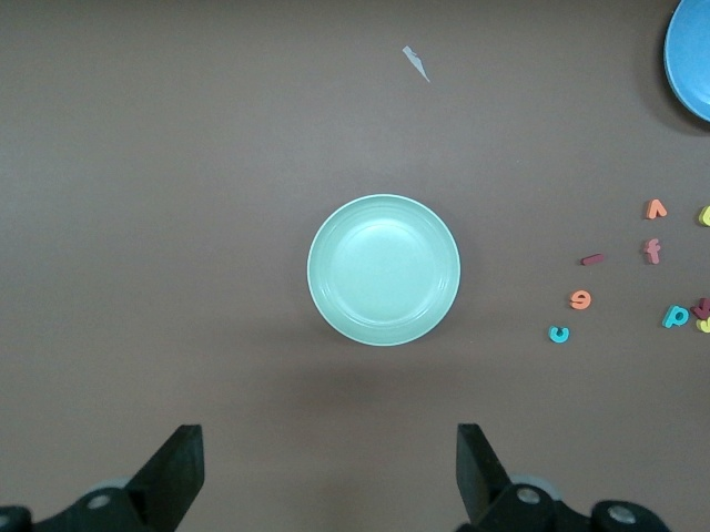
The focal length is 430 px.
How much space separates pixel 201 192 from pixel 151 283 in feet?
0.473

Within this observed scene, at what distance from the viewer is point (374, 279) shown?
1.881 feet

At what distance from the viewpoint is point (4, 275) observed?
1.949ft

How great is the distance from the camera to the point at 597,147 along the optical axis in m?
0.556

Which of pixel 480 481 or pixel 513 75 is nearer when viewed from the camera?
pixel 480 481

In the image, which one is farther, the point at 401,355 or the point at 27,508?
the point at 27,508

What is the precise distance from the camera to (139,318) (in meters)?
0.596

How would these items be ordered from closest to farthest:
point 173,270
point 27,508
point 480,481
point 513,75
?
point 480,481, point 513,75, point 173,270, point 27,508

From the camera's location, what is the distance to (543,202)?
56.5 centimetres

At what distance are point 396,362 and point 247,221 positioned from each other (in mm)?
280

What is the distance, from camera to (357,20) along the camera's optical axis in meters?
0.547

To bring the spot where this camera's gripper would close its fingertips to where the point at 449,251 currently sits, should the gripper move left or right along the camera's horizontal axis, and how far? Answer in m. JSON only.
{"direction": "right", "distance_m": 0.128}

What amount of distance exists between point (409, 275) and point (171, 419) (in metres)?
0.395

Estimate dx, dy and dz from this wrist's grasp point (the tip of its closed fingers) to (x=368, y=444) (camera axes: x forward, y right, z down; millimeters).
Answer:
(441, 25, 184)

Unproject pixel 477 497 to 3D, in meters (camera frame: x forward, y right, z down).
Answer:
(0.123, 0.034, 0.065)

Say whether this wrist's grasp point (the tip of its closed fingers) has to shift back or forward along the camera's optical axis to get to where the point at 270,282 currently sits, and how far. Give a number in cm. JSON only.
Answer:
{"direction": "forward", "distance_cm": 42.1}

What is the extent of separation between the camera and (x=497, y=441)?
599 millimetres

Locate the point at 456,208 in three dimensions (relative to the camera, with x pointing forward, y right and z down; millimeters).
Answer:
(569, 130, -82)

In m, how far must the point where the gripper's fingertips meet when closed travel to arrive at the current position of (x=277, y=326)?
0.439

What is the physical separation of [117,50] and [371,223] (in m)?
0.404

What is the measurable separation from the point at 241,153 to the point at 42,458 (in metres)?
0.529

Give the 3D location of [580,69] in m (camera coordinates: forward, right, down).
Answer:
(0.546, 0.285, -0.259)

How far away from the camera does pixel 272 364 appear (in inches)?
23.50

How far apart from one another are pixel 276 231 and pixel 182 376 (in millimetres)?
246

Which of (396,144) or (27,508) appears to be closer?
(396,144)

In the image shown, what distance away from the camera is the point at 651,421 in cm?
59.1

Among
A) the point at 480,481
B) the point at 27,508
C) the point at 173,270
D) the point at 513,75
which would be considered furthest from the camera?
the point at 27,508
